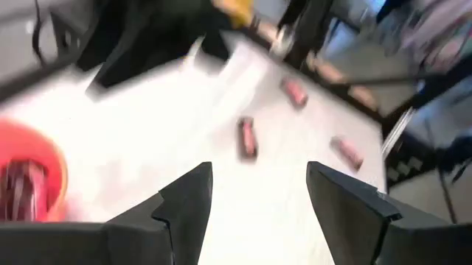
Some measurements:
What distance separates the orange bucket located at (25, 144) from the camera, in mm? No need to be exact. Number only. -> 245
How far do the fingertips need to slide left or right to match up with the orange bucket, in mm? No need to be exact. Number only. Positive means right. -> -231
